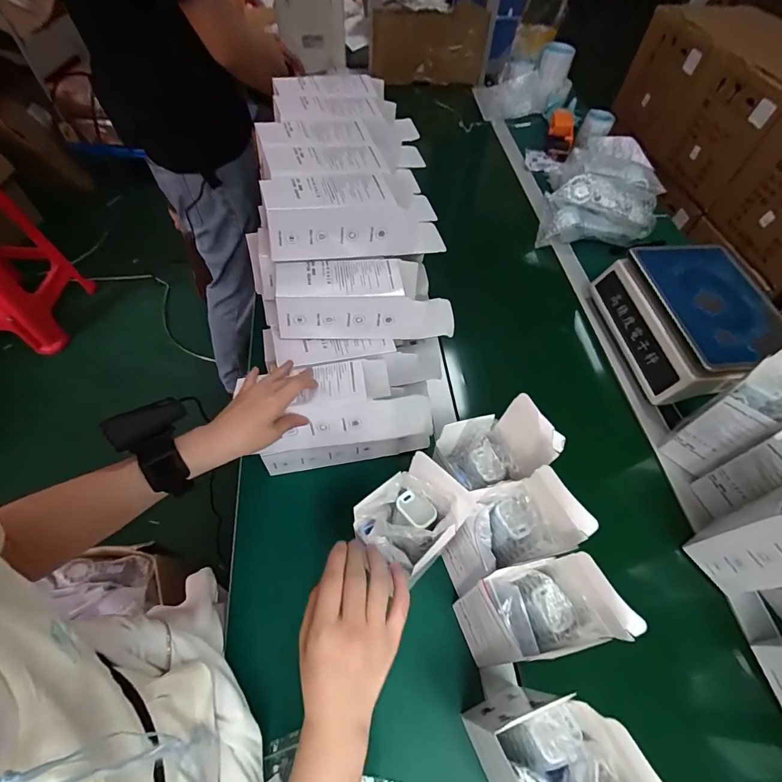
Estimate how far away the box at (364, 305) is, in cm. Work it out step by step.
Edge pixels: (275, 303), (451, 305)
Real size ≈ 24.3 cm
Size in pixels = √((451 - 275)² + (305 - 303)²) = 176 px
Focal length ≈ 410 px
Distance = focal length × real size / size in pixels = 410 × 24.3 / 176 = 56.6 cm
